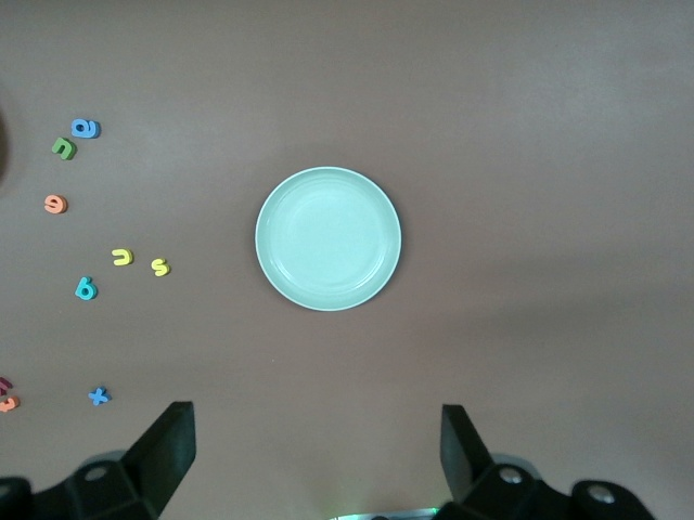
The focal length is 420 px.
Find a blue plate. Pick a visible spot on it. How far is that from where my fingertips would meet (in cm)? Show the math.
Where the fingertips would meet: at (322, 414), depth ≈ 16.4 cm
Blue plate: at (329, 237), depth ≈ 59.3 cm
Ahead = object depth - fingertip depth = 59.3 - 16.4 = 42.9 cm
Right of the fingertips ≈ -1.8 cm
Down from the fingertips ≈ -9.4 cm
Straight-line distance = √(ahead² + right² + down²) = √(42.9² + (-1.8)² + (-9.4)²) = 44.0 cm
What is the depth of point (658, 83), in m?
0.552
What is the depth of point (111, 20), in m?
0.550
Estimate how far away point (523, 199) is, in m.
0.584
